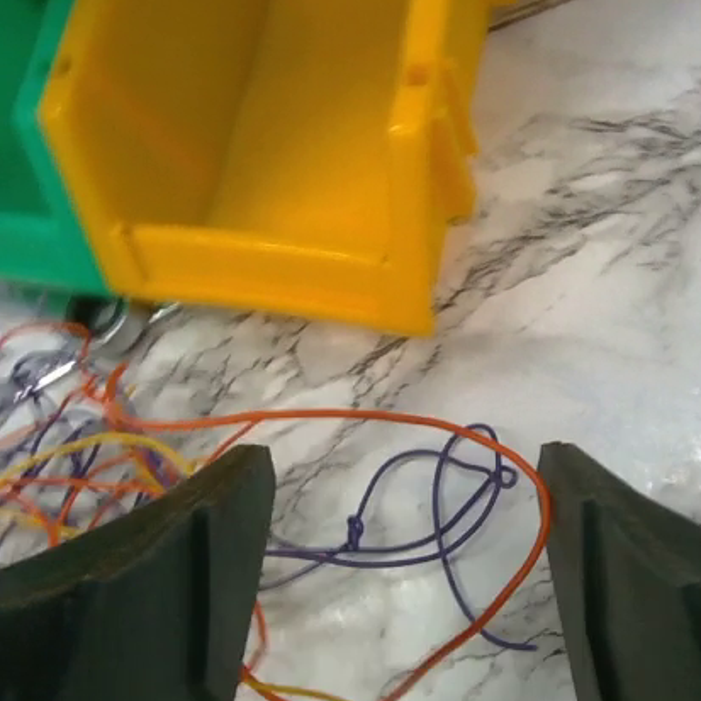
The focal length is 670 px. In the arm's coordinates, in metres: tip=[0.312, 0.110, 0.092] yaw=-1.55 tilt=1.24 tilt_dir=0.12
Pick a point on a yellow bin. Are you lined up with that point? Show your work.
Yellow bin: at (255, 123)
Going straight down, the gripper lands at: (480, 510)
Offset right in the picture ≈ -0.083 m
Offset up in the picture ≈ 0.159 m
Picture right, in the arm's axes = (cos(yaw), sin(yaw)) = (cos(-1.55), sin(-1.55)) = (0.021, -1.000)
Picture up, in the arm's axes = (-sin(yaw), cos(yaw)) = (1.000, 0.021)
Move = offset right × picture right + offset up × picture up = -0.083 × (0.021, -1.000) + 0.159 × (1.000, 0.021) = (0.157, 0.086) m
Target = tip + move = (0.312, 0.110) + (0.157, 0.086) = (0.469, 0.196) m
Length of the move = √(0.157² + 0.086²) = 0.179 m
Lined up (within 0.02 m)? 0.179 ≥ 0.02, so no
